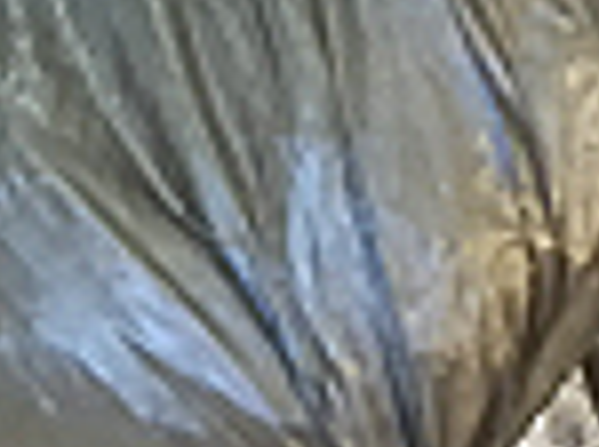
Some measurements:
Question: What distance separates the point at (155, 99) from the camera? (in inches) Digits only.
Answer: 5.3

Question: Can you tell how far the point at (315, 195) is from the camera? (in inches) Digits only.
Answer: 5.0

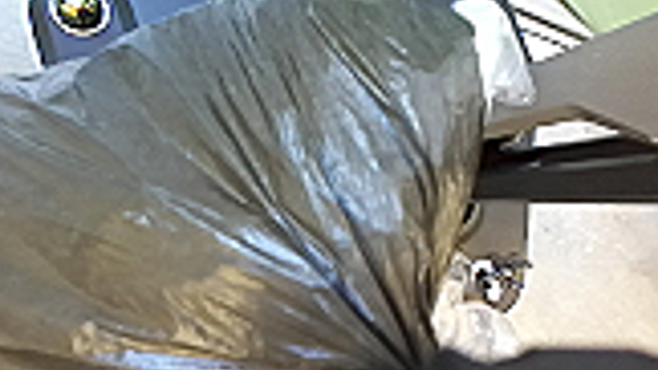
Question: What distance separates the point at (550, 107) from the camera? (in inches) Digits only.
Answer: 7.0

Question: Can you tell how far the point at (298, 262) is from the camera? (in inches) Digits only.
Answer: 4.6

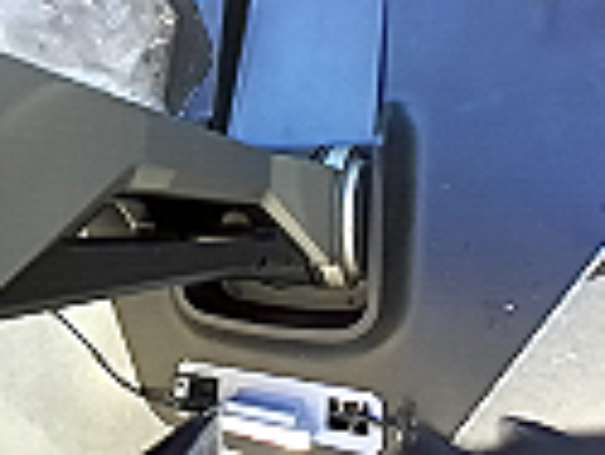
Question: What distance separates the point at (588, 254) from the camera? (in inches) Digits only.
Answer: 13.2

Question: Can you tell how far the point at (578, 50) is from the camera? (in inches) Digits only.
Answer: 13.8

